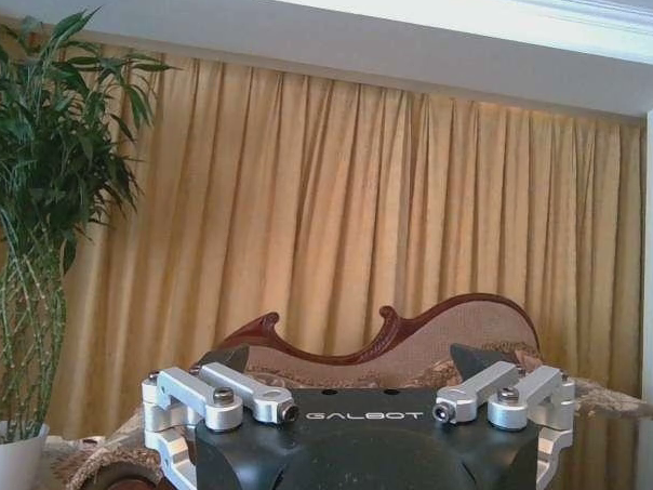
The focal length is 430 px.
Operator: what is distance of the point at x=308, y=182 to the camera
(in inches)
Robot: 102.5
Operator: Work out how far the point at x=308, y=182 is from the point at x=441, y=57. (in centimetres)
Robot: 99.7
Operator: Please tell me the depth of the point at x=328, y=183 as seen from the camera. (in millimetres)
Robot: 2632
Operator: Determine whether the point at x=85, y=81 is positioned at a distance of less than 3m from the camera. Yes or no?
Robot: Yes.
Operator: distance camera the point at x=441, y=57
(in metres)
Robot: 2.195
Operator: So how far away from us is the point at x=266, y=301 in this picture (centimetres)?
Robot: 251.0
